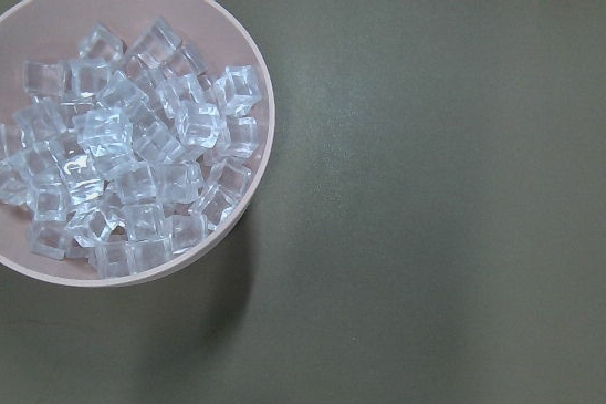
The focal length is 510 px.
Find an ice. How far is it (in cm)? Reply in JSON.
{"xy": [236, 87], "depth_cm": 31.6}
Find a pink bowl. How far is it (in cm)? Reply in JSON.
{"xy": [44, 30], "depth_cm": 33.7}
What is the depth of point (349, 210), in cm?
37.9
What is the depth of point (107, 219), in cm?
33.0
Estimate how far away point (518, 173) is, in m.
0.38
